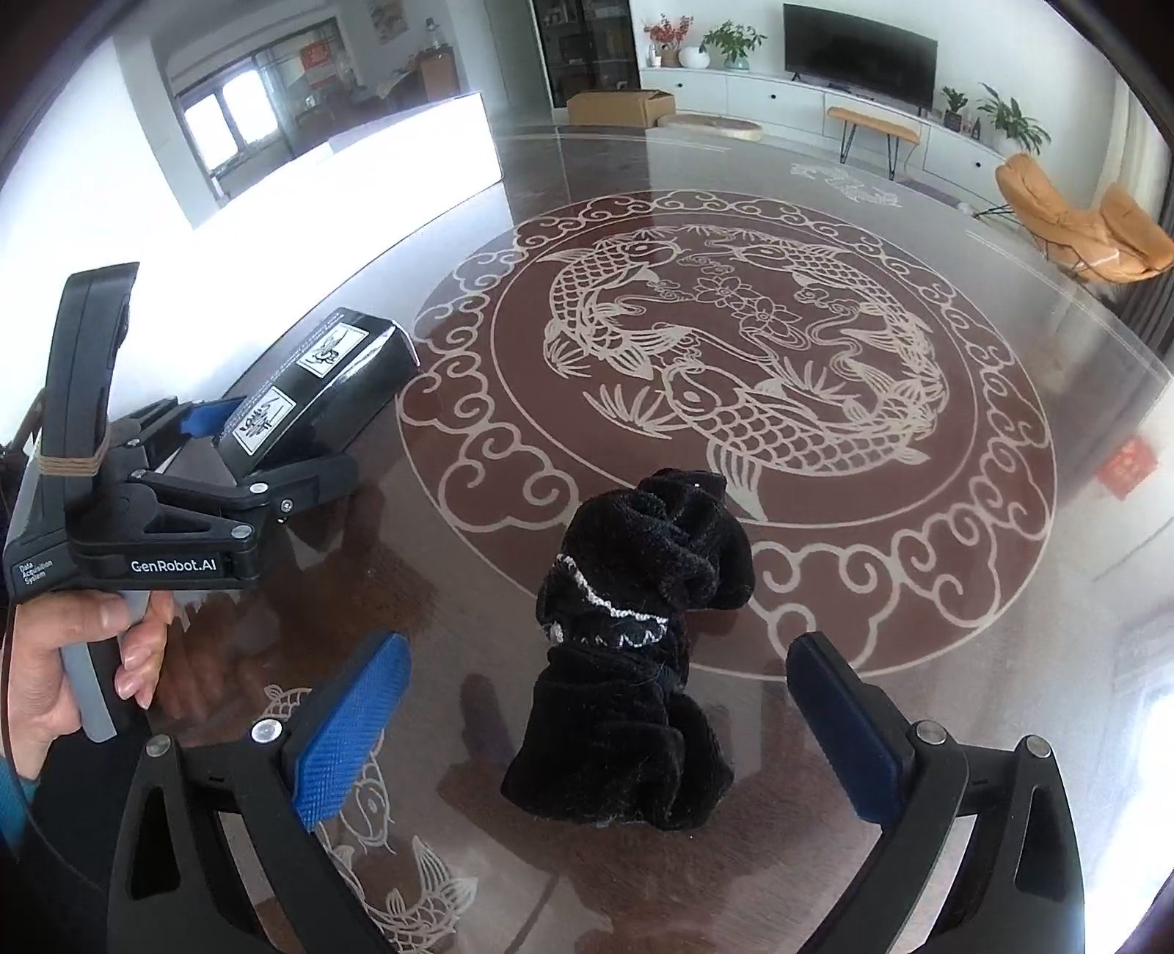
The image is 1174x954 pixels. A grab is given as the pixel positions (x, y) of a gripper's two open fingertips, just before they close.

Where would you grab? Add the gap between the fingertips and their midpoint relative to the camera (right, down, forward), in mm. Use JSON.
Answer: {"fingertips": [[484, 751], [713, 675]], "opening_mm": 67, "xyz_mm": [0, 57, 111]}

